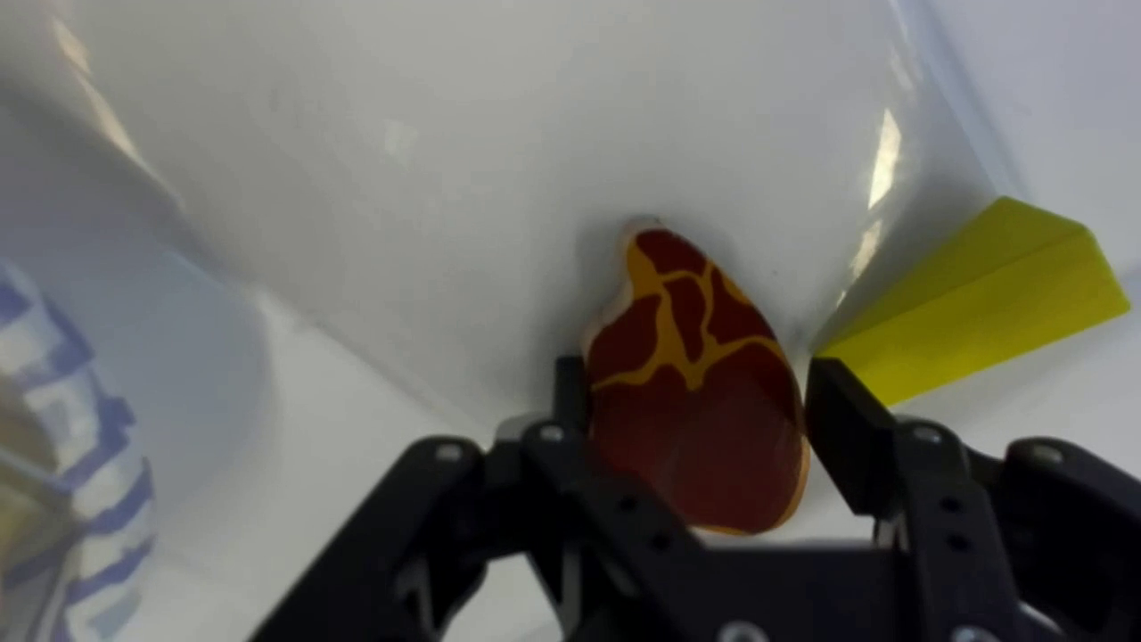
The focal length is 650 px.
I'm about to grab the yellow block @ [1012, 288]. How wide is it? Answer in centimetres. Somewhere near 3.1 centimetres.
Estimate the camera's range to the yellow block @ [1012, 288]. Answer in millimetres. Close to 150 millimetres.
